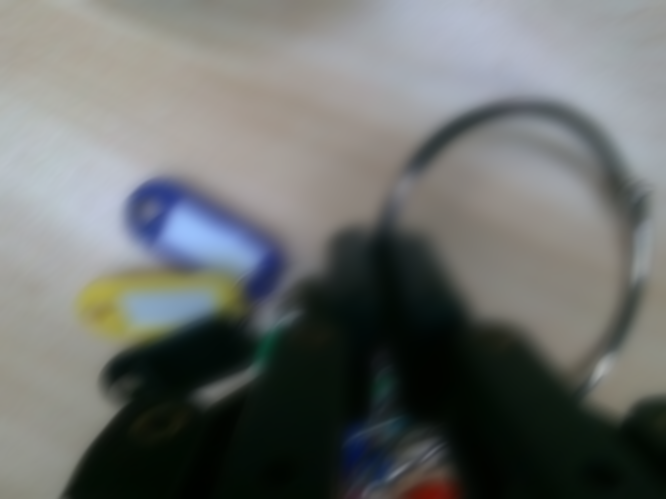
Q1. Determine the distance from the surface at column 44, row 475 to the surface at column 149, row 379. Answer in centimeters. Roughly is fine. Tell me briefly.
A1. Somewhere around 6 centimetres.

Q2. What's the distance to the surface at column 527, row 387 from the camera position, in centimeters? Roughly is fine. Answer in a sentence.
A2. The depth is 6 centimetres.

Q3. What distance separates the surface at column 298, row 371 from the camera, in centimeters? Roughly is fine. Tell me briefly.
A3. Approximately 7 centimetres.

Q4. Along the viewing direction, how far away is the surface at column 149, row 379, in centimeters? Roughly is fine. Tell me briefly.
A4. 13 centimetres.

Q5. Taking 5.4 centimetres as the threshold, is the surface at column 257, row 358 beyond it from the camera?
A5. Yes

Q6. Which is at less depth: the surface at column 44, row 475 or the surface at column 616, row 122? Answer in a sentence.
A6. That's the surface at column 616, row 122.

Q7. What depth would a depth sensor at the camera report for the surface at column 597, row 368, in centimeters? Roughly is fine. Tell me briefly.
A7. Roughly 13 centimetres.

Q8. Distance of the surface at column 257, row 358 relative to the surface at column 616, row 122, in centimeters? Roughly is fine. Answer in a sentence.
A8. My estimate is 12 centimetres.

